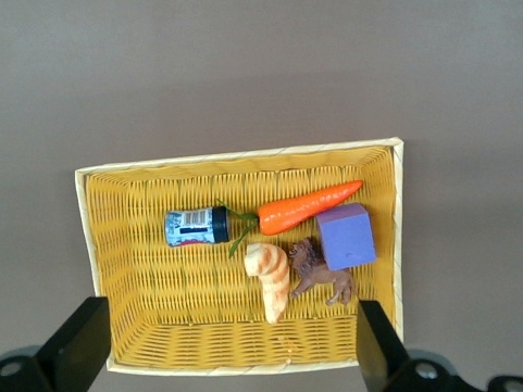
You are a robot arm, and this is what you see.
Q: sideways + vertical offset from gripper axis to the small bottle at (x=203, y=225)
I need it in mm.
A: 63 mm to the left, 68 mm down
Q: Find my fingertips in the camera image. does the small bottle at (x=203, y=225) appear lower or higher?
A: higher
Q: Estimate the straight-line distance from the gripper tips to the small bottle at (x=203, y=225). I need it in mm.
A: 365 mm
